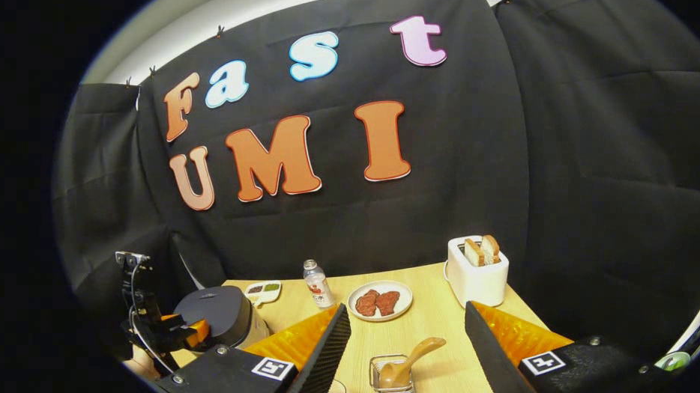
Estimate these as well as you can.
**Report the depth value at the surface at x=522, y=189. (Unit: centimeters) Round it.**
approx. 78cm

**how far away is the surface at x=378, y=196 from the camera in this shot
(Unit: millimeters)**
approx. 872mm

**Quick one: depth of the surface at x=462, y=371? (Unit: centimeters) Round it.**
approx. 32cm

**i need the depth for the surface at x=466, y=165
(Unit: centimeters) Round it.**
approx. 79cm

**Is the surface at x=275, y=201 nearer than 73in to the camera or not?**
yep

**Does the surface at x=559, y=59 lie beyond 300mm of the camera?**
yep

